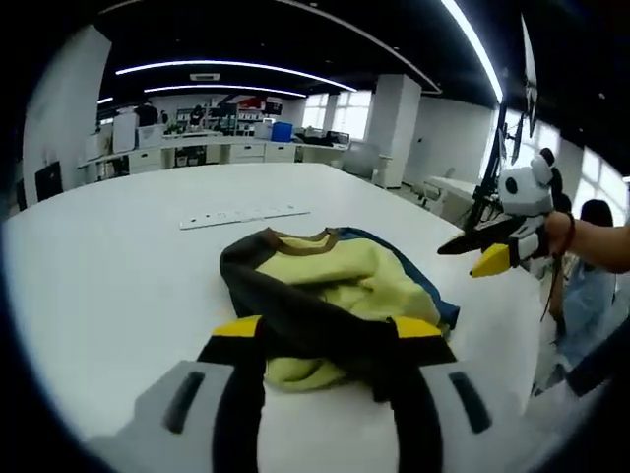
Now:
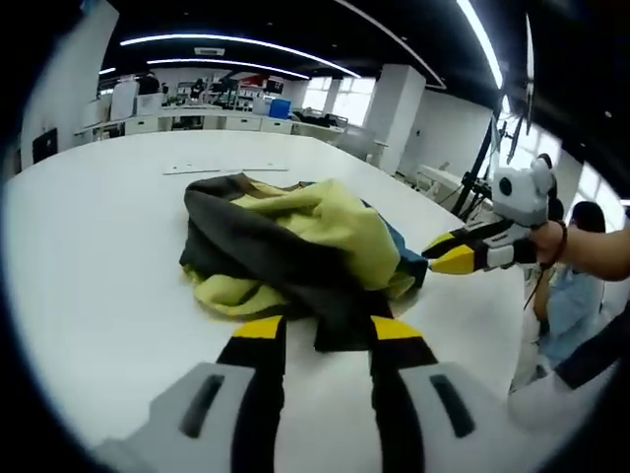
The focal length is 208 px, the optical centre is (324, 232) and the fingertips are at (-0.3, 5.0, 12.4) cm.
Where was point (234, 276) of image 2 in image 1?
[298, 357]
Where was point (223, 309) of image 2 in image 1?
[291, 385]
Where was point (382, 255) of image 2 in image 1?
[424, 313]
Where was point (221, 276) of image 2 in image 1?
[288, 359]
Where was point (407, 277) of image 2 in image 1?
[443, 325]
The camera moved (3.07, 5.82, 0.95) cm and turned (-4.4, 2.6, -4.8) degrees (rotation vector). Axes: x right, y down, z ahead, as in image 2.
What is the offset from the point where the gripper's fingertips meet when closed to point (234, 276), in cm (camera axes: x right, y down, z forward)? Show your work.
Same point in image 1: (298, 357)
Lens distortion: too large to triangulate
Depth: about 15.1 cm
Right of the camera: about -7.0 cm
Down from the camera: about 3.5 cm
Offset = (right, down, depth) - fingertips = (-7.0, 3.5, 15.1) - (-0.3, 5.0, 12.4) = (-6.7, -1.5, 2.7) cm
Would the fingertips close on that exact spot? no
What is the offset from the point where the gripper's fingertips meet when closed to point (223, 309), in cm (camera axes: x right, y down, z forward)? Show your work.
Same point in image 1: (291, 385)
Lens distortion: too large to triangulate
Depth: about 13.5 cm
Right of the camera: about -7.5 cm
Down from the camera: about 5.8 cm
Offset = (right, down, depth) - fingertips = (-7.5, 5.8, 13.5) - (-0.3, 5.0, 12.4) = (-7.2, 0.8, 1.1) cm
Would the fingertips close on that exact spot? no
